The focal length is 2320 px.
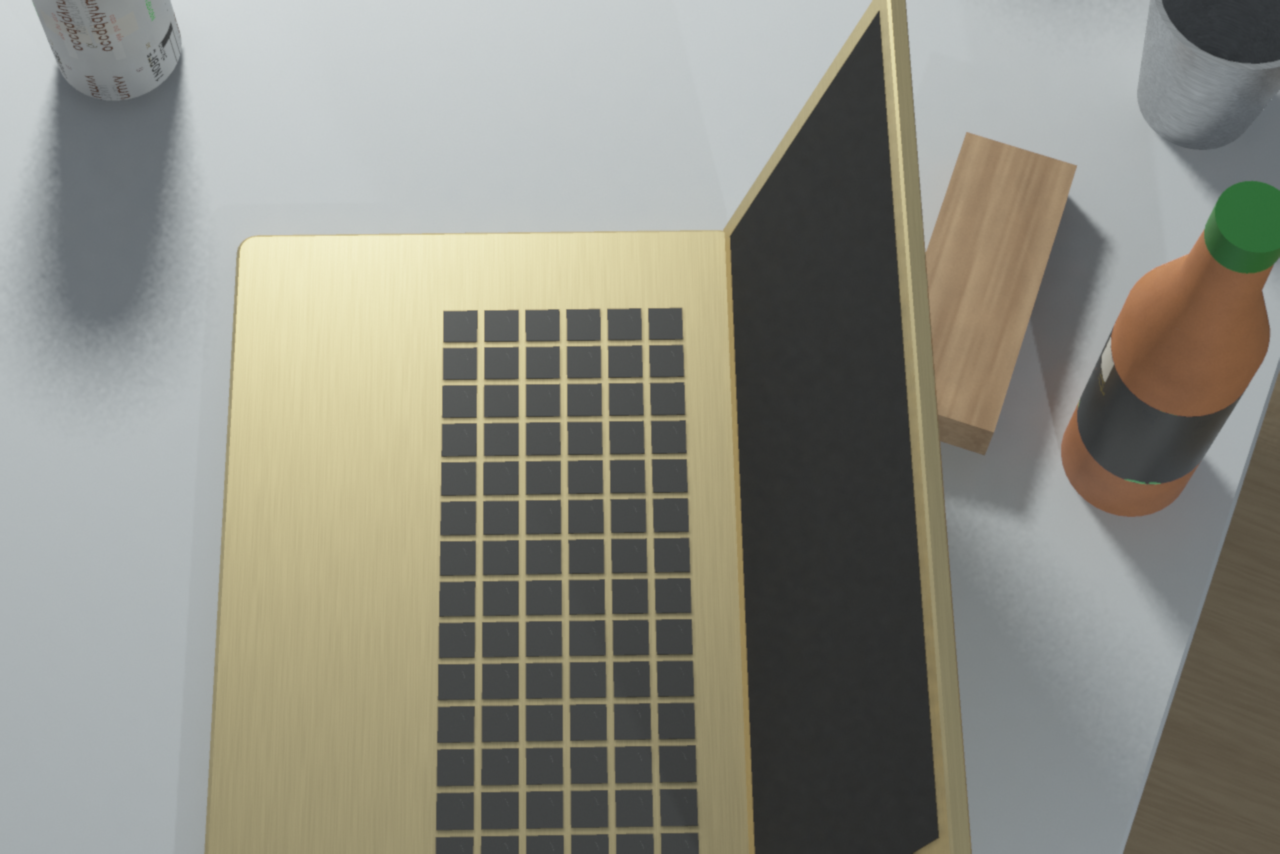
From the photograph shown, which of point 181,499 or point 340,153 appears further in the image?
point 340,153

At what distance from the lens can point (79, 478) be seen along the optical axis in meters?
1.055

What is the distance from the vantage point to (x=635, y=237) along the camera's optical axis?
109.4cm

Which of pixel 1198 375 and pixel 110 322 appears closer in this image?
pixel 1198 375

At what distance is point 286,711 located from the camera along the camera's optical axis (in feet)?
3.285

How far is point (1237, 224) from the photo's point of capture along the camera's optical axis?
853 millimetres

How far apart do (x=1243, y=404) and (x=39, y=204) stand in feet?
1.891

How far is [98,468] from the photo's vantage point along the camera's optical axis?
3.469 feet

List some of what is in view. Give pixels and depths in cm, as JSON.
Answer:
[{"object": "bottle", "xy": [1177, 361], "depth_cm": 91.9}, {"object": "laptop", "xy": [599, 525], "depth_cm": 103.6}]

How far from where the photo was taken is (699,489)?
3.426ft

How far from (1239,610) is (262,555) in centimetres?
99.3

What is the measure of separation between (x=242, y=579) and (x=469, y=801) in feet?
0.470

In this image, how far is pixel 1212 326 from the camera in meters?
0.901

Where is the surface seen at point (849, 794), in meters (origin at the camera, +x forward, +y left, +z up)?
(0.869, -0.078, -0.138)

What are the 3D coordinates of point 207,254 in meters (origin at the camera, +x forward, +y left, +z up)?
(1.101, 0.205, 0.082)

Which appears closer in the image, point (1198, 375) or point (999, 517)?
point (1198, 375)

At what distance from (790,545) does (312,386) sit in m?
0.244

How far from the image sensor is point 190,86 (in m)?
1.137
